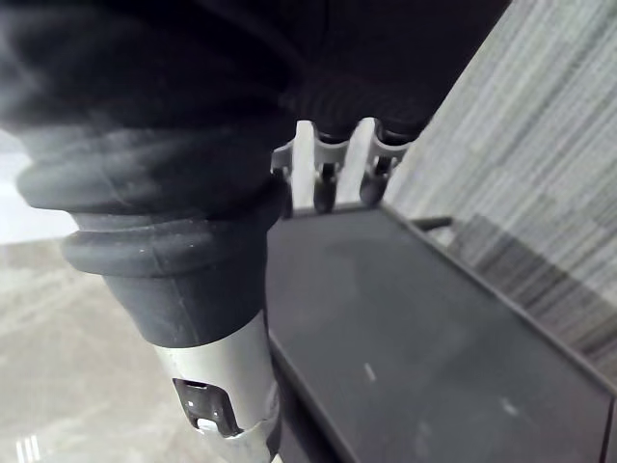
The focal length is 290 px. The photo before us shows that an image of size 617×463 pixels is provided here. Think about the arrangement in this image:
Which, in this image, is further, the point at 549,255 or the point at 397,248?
the point at 549,255

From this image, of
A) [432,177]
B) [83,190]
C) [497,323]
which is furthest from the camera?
[432,177]

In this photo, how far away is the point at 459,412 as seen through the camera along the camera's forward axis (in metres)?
0.229

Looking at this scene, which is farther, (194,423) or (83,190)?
(194,423)

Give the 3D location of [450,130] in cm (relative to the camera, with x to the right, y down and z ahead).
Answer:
(34.8, -26.2, 67.8)

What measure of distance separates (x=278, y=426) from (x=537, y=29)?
742mm

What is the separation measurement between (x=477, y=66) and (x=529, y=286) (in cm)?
47.5

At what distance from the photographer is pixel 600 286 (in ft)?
1.724

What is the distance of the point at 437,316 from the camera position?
29.5 centimetres

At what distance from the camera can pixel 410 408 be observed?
0.219m

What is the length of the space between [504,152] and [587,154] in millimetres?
132

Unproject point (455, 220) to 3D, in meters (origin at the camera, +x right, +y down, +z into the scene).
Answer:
(0.383, -0.057, 0.724)

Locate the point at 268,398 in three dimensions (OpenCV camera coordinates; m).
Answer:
(-0.010, 0.047, 0.089)

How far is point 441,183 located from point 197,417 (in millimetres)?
781

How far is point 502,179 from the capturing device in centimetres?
61.5

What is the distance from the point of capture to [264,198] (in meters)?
0.062

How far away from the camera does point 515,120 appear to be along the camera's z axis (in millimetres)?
571

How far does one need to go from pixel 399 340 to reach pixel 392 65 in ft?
0.780

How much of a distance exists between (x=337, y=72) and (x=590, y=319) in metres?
0.742

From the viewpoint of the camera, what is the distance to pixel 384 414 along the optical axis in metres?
0.211

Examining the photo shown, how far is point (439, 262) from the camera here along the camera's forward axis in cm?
36.4

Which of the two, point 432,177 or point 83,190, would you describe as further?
point 432,177

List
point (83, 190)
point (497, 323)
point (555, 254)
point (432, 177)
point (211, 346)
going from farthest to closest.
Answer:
1. point (432, 177)
2. point (555, 254)
3. point (497, 323)
4. point (211, 346)
5. point (83, 190)
